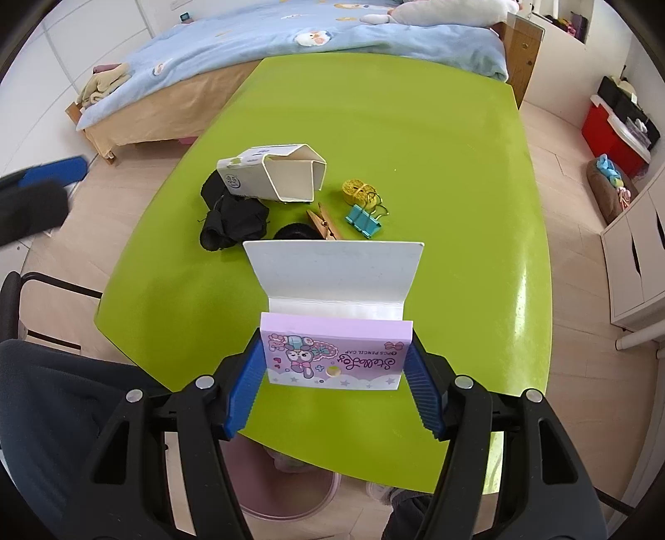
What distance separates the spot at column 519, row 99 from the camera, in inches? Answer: 12.4
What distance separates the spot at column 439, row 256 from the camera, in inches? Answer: 7.2
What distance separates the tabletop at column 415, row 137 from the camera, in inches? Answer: 9.4
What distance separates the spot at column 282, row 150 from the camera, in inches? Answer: 6.2
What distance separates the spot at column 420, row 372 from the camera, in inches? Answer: 3.4
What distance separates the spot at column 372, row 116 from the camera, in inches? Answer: 10.2
